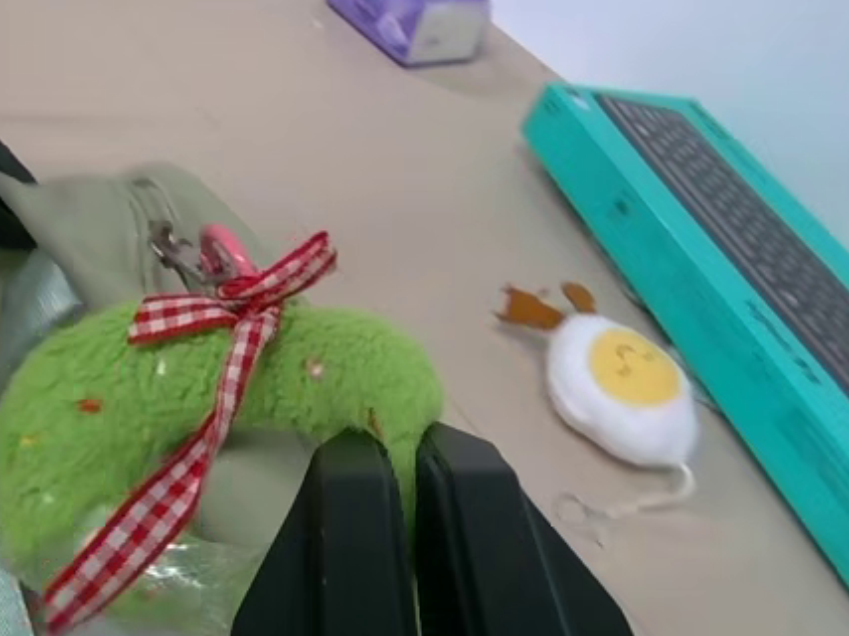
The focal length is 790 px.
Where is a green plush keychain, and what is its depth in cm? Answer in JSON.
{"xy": [122, 406], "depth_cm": 11.4}
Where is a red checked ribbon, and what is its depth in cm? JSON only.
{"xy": [245, 307], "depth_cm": 11.7}
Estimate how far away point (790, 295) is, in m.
0.466
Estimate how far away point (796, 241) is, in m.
0.513
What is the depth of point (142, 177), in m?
0.206
